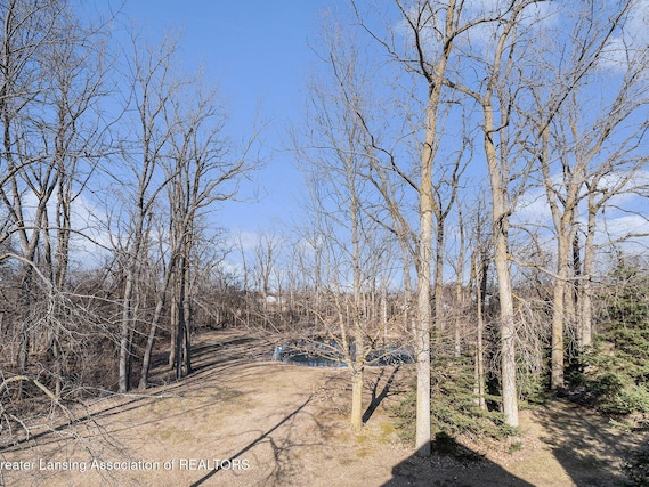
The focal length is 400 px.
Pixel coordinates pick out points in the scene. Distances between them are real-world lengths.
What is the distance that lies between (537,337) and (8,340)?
9350 mm

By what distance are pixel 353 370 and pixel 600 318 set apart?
28.8ft

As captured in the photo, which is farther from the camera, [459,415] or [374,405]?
[374,405]

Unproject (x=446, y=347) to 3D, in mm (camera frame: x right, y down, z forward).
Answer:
(2750, 2343, 9029)

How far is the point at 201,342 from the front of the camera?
22452mm

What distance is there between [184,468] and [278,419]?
8.08 ft

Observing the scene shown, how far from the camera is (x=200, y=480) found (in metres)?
6.79

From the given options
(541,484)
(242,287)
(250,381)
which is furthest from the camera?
(242,287)

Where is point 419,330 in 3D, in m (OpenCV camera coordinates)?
(1.84, 1.69, 7.77)

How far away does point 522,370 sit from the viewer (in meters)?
10.2

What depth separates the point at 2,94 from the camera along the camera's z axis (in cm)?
425

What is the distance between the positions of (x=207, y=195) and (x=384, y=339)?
8.51 m

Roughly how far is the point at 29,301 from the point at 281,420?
19.2 feet

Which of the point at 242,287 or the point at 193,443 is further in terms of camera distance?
the point at 242,287

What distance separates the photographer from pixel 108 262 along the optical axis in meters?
7.25

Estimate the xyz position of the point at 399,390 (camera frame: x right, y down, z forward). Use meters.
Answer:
(2.14, 4.20, 11.40)

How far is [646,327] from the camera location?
11.1 m

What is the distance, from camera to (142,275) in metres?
6.03

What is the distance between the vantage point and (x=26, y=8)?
4443mm

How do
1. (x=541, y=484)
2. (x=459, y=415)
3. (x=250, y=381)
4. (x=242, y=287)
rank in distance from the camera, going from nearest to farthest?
(x=541, y=484), (x=459, y=415), (x=250, y=381), (x=242, y=287)

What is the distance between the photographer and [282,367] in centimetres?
1407

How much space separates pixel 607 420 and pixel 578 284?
343 centimetres

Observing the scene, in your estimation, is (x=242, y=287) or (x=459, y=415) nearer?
(x=459, y=415)
